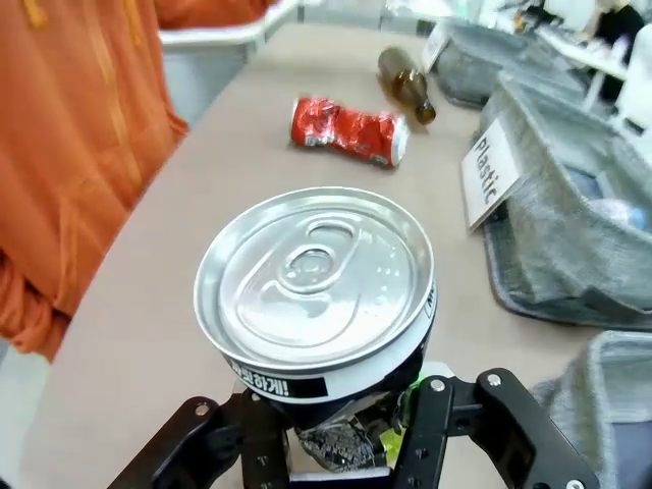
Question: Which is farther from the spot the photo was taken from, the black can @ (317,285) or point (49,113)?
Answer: point (49,113)

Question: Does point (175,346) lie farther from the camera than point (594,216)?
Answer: yes

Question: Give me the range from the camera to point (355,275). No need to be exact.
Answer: 99 millimeters

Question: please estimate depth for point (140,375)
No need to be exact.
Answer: 228 millimeters

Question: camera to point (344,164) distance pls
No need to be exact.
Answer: 389 millimeters

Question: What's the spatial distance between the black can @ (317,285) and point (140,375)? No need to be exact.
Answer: 200 millimeters

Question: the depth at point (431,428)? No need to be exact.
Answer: 85 millimeters

